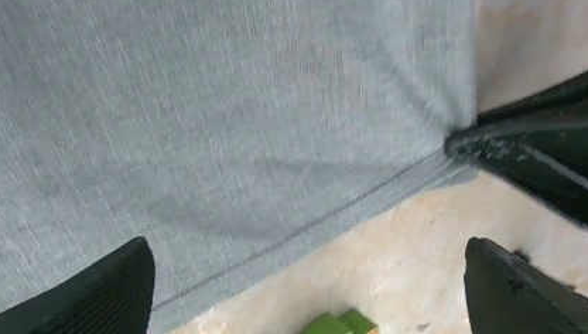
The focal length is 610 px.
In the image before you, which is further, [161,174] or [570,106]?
[570,106]

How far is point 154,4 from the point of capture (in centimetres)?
20.5

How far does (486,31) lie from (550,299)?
0.230 m

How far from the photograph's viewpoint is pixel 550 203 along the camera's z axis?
29.3 cm

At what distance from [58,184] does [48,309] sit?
11.6 centimetres

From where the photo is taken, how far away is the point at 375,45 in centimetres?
26.6

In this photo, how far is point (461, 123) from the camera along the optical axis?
317 mm

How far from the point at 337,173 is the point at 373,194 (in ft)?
0.097

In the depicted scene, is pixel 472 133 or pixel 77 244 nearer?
pixel 77 244

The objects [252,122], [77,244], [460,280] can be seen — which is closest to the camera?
[77,244]

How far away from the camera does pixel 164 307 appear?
0.249m

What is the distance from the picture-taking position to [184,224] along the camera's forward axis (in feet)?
0.793

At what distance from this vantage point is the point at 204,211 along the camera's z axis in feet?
0.804

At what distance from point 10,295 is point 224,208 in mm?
84

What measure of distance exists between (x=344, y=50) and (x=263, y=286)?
0.111 m

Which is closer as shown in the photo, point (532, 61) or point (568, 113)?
point (568, 113)

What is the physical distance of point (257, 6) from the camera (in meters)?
0.227

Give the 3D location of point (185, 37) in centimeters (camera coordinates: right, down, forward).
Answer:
(-3.8, -4.5, 21.5)

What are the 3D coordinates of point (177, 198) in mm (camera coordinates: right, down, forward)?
(-44, 12, 235)

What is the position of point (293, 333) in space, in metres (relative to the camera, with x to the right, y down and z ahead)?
(0.000, 0.082, 0.300)

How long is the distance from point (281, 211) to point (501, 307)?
15.8 centimetres

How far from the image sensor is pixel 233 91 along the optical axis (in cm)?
23.4

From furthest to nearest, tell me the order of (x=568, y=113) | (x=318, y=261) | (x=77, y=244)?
(x=318, y=261), (x=568, y=113), (x=77, y=244)
